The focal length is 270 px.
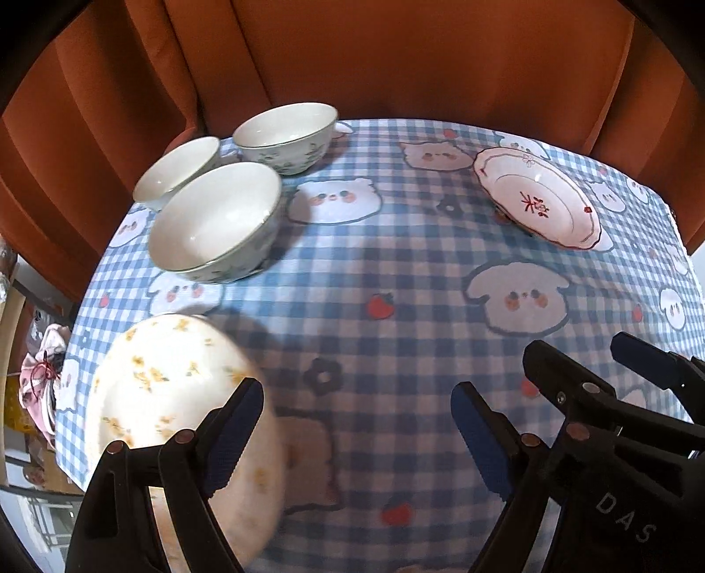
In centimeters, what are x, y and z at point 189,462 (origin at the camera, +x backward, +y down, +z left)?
(-5.9, 4.5, 4.9)

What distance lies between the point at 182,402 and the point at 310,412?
0.103m

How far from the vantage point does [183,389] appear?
0.173 meters

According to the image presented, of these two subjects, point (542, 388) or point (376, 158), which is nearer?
point (542, 388)

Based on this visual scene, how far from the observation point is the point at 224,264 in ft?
0.555

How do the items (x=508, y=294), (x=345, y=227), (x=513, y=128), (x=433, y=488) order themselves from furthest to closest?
(x=513, y=128) > (x=345, y=227) > (x=508, y=294) > (x=433, y=488)

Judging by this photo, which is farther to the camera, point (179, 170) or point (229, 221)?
point (179, 170)

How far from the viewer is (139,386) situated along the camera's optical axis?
0.549 ft

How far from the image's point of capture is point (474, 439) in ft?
0.271

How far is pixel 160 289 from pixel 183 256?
0.074 meters

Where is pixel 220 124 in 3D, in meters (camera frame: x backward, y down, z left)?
(-0.349, -0.320, 0.234)

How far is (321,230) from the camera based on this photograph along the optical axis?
25.8 cm

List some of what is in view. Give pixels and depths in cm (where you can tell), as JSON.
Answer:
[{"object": "orange curtain", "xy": [396, 57]}, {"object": "blue checked tablecloth", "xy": [396, 273], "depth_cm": 23.1}]

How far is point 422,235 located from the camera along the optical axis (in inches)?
9.81

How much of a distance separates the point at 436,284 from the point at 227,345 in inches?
6.72

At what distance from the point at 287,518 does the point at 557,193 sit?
45.5 centimetres

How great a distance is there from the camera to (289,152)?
0.781 ft

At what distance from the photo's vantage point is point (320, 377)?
0.195 meters
